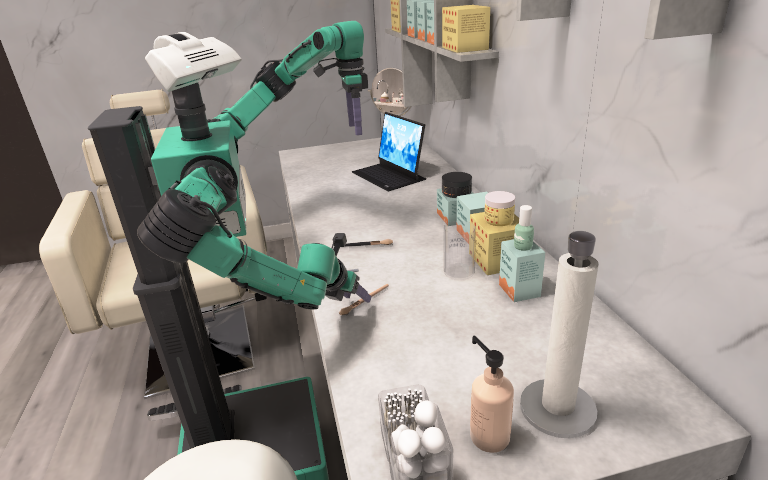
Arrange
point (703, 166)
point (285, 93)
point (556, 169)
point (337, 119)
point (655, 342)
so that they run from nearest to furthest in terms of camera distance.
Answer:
point (703, 166) → point (655, 342) → point (556, 169) → point (285, 93) → point (337, 119)

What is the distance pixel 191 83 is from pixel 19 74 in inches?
84.14

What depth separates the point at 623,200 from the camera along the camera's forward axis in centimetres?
104.9

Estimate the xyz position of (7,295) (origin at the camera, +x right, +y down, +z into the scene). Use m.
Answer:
(-2.131, 0.314, 2.873)

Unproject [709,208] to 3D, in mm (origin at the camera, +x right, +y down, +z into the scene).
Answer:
(540, -52, 842)

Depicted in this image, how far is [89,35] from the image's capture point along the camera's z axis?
2.55m

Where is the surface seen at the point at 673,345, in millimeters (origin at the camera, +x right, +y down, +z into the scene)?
(558, 203, 978)

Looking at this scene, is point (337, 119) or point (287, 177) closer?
point (287, 177)

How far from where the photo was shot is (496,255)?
4.193ft

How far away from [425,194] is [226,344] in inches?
47.33

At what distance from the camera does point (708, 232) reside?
2.797 feet

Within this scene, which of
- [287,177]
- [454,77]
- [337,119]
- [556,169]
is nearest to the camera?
[556,169]

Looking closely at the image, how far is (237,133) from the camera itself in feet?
4.52

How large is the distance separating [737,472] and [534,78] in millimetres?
950

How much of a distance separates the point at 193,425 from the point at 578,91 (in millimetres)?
1318

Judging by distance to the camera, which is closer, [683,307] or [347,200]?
[683,307]

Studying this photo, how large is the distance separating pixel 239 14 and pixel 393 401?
246.7 centimetres

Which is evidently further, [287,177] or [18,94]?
[18,94]

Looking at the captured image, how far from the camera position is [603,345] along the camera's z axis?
1.04 metres

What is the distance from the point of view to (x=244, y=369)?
7.198ft

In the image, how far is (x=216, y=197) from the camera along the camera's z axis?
37.10 inches

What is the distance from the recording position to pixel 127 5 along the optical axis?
2.53 meters

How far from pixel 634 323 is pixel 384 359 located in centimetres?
53.8
